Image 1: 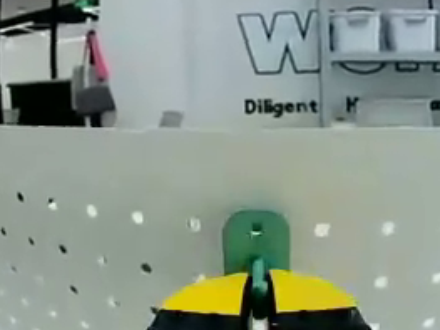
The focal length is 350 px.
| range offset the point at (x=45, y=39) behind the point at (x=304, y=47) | 106 centimeters. |
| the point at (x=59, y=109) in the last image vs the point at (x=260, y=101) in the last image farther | The point at (x=59, y=109) in the last image. |
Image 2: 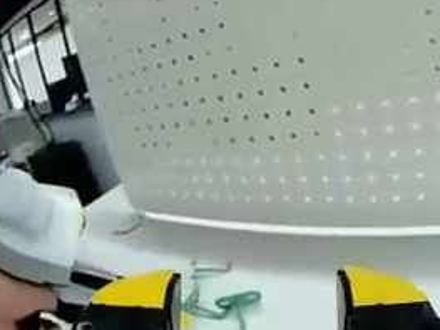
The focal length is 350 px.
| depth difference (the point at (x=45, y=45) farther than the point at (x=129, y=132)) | 440 centimeters. |
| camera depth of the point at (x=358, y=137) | 33 centimeters. |
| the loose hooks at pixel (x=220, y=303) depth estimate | 33 centimeters. |
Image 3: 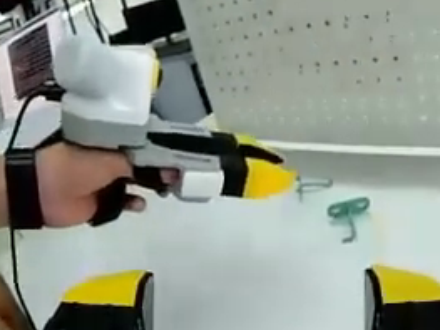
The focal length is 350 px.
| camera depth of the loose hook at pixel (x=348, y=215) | 35 centimeters. |
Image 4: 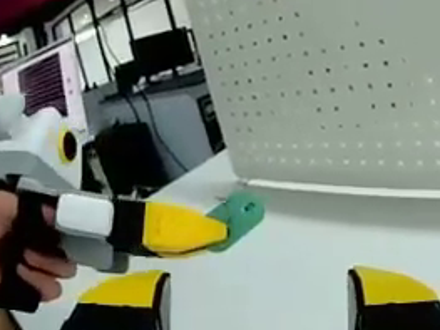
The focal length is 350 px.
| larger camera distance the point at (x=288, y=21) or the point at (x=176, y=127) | The point at (x=176, y=127). |
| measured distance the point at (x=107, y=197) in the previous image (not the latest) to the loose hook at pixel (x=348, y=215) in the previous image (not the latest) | 24 centimeters. |
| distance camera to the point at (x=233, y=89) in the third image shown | 54 centimeters. |
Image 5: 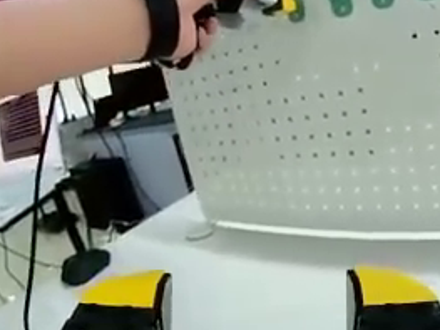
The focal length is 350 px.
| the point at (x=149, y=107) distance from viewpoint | 316 centimeters. |
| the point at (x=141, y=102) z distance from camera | 303 centimeters. |
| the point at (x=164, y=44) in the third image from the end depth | 289 centimeters. |
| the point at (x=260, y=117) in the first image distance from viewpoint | 255 centimeters. |
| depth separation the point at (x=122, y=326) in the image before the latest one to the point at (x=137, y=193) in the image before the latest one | 267 centimeters. |
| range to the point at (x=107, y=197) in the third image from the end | 27 centimeters. |
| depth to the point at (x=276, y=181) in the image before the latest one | 57 centimeters. |
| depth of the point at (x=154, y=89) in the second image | 44 centimeters. |
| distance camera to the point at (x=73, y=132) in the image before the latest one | 26 centimeters. |
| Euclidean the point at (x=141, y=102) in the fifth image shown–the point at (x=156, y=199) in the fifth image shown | 92 centimeters. |
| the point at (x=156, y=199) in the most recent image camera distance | 263 centimeters. |
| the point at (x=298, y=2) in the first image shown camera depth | 228 centimeters. |
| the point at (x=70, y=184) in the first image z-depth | 16 centimeters. |
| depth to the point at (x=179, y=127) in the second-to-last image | 249 centimeters. |
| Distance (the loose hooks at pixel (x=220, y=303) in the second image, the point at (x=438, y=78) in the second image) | 29 centimeters. |
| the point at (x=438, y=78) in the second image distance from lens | 26 centimeters. |
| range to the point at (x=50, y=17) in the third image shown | 72 centimeters. |
